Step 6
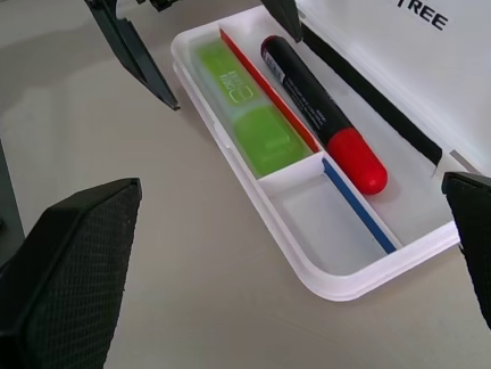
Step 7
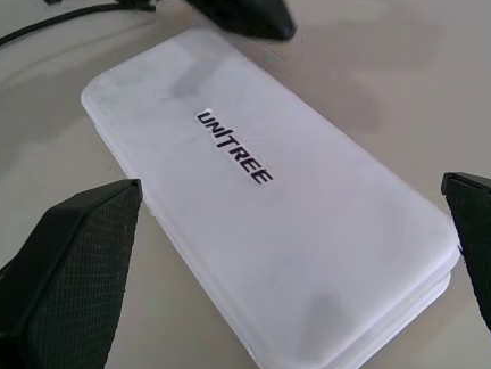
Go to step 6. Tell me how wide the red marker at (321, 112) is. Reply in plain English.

18 millimetres, roughly.

